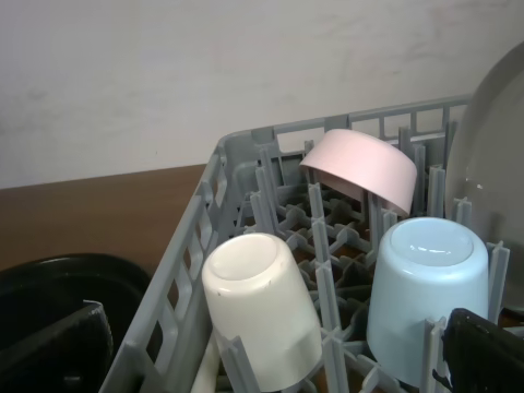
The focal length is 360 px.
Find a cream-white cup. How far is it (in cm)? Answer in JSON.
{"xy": [257, 295], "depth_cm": 20.1}
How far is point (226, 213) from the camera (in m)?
0.40
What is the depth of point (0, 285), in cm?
42.4
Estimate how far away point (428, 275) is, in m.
0.18
